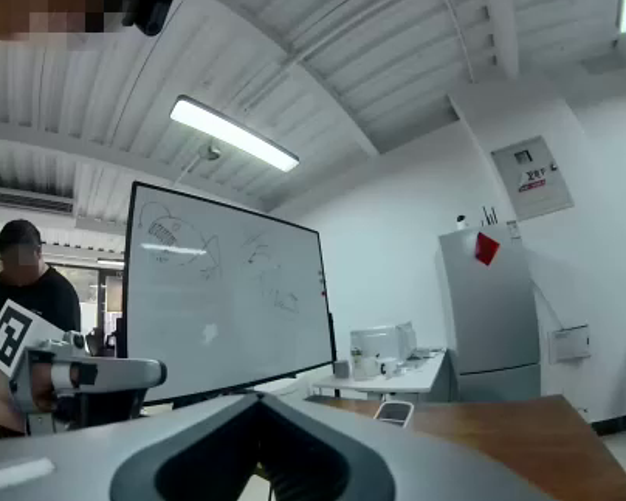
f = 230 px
### Find the distance between pixel (73, 176) and the camera. In feet, please.
Approx. 6.3 ft

### What distance is pixel (324, 385) from the camera at (feet)?
Approx. 3.7 ft

### Pixel (426, 152) from pixel (306, 107), distance (feet)?
Approx. 4.1 ft

### What is the true 3D distance from pixel (123, 138) to pixel (67, 259) (feet)?
Approx. 10.1 ft

### Compute the depth of pixel (426, 152) in camera coordinates. In feet, please.
Approx. 7.4 ft

### Would you say pixel (67, 259) lies more than 5 ft from where the camera is? (yes/no)
Yes

### State how much farther from the camera pixel (306, 107) is than pixel (242, 281). In feet, please.
Approx. 3.3 ft

### How far into the scene is pixel (123, 138), counting from the camera (feet)?
Approx. 5.8 ft

